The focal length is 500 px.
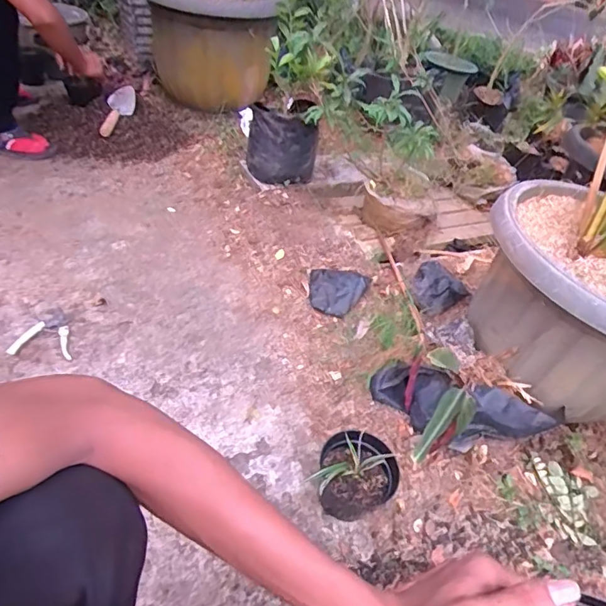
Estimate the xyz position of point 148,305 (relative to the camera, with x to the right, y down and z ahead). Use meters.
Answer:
(-0.360, 0.005, 1.160)

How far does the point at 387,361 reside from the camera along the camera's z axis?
100.4cm

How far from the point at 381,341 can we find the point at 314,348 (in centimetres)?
16.3

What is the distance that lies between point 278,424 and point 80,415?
65.1 cm

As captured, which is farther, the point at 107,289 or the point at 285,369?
the point at 107,289

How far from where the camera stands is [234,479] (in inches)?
13.79

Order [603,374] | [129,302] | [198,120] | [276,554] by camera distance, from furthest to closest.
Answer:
[198,120] → [129,302] → [603,374] → [276,554]

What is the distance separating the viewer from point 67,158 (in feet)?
5.445

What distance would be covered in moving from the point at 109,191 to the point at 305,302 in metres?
0.761

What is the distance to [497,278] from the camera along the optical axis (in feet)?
3.330

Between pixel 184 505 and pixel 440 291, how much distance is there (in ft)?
3.276

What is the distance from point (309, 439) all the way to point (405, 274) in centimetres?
65.0

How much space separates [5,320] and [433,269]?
980mm

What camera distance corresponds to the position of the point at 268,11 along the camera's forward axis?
184.4 cm

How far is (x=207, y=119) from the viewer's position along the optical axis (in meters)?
2.050

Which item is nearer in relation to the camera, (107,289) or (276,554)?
(276,554)

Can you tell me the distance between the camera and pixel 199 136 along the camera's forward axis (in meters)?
1.915

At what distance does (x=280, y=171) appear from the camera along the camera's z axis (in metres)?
1.619

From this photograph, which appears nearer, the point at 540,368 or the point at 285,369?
the point at 540,368

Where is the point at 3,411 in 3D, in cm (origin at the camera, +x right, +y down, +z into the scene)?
(-17.7, 6.4, 29.5)

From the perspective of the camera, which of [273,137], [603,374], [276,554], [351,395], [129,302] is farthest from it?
[273,137]

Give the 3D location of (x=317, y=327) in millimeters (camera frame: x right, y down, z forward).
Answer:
(35, 59, 1176)

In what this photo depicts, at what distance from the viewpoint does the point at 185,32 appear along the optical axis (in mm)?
1977
